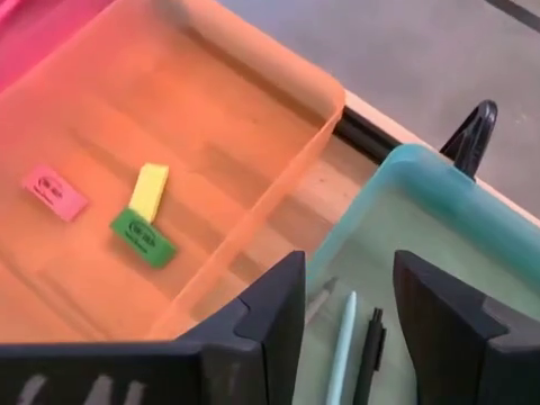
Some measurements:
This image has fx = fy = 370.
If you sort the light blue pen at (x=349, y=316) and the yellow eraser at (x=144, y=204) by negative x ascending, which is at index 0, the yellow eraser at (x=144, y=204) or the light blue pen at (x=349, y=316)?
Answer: the light blue pen
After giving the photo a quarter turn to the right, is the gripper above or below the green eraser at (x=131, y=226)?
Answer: below
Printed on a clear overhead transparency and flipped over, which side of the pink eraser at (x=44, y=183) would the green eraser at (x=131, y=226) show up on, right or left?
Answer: left
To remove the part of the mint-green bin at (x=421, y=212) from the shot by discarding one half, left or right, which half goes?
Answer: right
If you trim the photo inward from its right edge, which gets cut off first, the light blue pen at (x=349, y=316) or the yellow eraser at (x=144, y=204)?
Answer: the light blue pen
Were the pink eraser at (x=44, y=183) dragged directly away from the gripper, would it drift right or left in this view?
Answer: left
